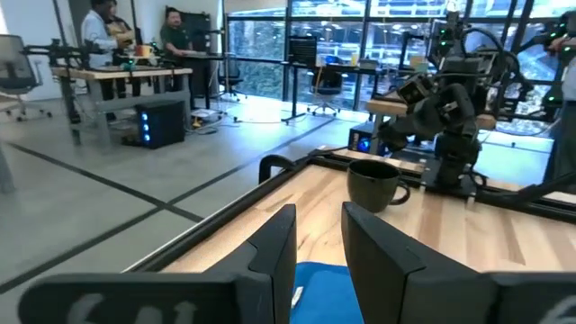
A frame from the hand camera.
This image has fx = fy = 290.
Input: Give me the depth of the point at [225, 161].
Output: 323.6 cm
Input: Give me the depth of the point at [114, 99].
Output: 325.4 cm
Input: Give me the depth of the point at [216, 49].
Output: 492.6 cm
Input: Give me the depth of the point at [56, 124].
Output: 413.6 cm
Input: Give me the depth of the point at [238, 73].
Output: 584.8 cm
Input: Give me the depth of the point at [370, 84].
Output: 512.1 cm
